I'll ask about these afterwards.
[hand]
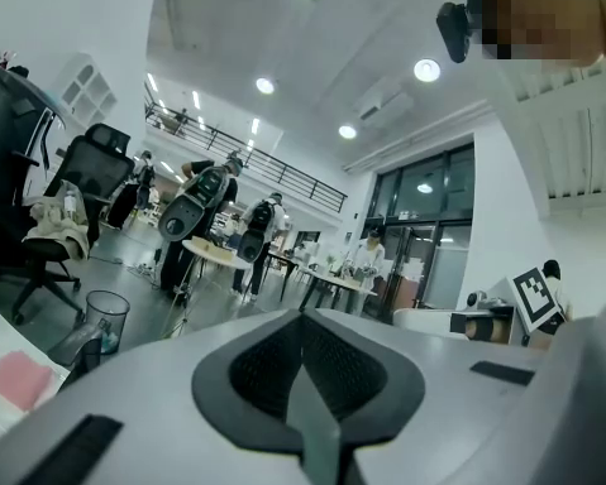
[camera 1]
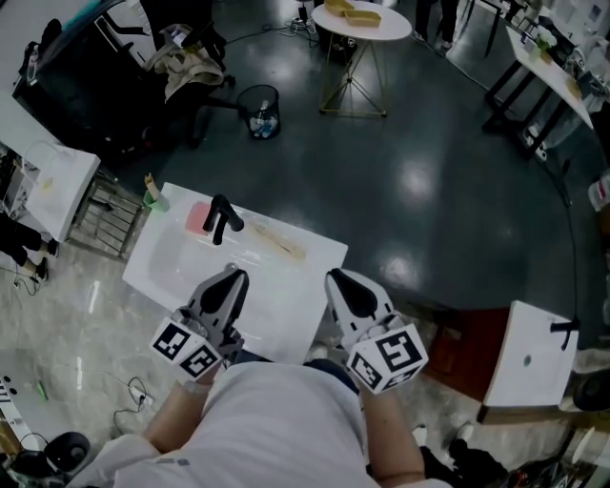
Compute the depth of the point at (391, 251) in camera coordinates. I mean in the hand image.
4.76 m
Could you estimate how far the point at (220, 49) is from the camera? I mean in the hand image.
3.47 m
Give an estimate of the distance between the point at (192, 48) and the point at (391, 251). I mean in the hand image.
8.30 m
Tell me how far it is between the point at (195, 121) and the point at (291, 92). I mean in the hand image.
3.47 m
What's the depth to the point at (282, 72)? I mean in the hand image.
3.95 m
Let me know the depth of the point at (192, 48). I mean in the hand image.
3.41 m
